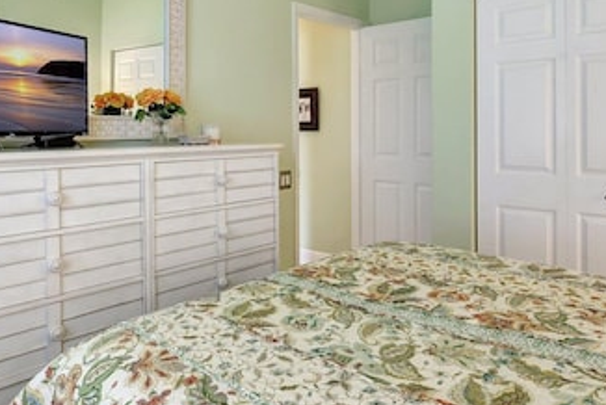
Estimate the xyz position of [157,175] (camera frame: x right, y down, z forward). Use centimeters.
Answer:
(-63, -12, 216)

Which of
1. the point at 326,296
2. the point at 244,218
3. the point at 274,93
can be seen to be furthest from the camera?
the point at 274,93

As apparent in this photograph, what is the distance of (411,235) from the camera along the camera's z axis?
3.84m

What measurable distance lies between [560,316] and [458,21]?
2.07m

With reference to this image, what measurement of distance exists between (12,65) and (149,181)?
692 millimetres

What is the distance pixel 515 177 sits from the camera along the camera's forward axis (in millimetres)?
2918

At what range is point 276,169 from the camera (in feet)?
9.14

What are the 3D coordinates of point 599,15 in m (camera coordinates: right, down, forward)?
(1.48, -0.95, 2.57)

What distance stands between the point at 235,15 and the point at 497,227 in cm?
199

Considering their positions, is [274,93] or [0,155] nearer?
[0,155]

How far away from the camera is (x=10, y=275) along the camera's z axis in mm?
1715

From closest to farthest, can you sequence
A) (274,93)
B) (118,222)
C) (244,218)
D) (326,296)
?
(326,296) → (118,222) → (244,218) → (274,93)

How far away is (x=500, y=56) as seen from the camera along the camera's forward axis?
287 centimetres

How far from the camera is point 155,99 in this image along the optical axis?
2480 millimetres

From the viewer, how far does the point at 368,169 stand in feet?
13.3

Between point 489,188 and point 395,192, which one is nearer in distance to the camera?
point 489,188

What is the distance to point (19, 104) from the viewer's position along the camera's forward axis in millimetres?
1911

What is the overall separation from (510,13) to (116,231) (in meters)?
2.36

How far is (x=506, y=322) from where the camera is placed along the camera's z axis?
138 centimetres

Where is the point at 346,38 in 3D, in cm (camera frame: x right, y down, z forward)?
(37, -145, 437)

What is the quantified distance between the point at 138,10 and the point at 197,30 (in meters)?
0.42

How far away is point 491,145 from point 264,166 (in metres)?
1.31

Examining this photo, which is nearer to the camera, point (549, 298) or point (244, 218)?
point (549, 298)
